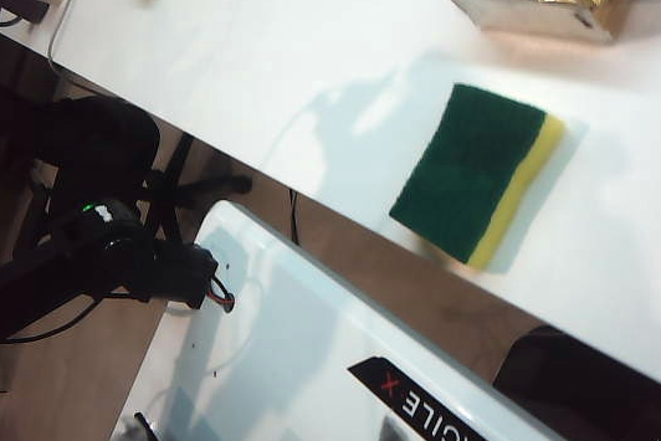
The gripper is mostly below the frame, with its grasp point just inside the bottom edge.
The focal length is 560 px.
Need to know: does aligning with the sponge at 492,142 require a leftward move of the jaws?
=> nope
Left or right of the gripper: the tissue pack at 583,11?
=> Right, no doubt.
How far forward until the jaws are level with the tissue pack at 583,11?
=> Looks like 26 cm.
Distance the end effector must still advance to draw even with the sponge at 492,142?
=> Approx. 26 cm.
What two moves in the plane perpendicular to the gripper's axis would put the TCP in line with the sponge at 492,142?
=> It's 11 cm to the right and 7 cm down in the gripper's frame.
